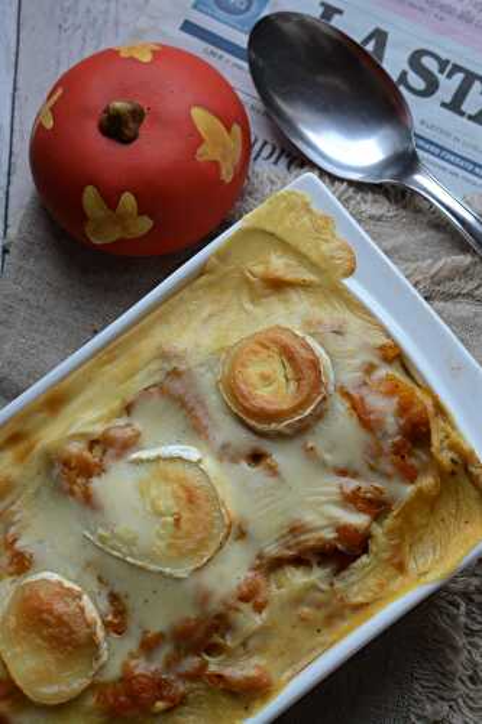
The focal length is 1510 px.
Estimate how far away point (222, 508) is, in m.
0.469
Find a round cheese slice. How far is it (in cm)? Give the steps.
Position in the image: (159, 513)
Edge pixels: (96, 498), (229, 526)
Apparent size = √((229 - 96)² + (526 - 498)²) = 136 px
True size ≈ 4.2 cm
Distance from the camera = focal length · true size / apparent size = 1510 · 4.2 / 136 = 46.6 cm
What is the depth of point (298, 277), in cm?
49.5
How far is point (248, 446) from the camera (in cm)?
47.6
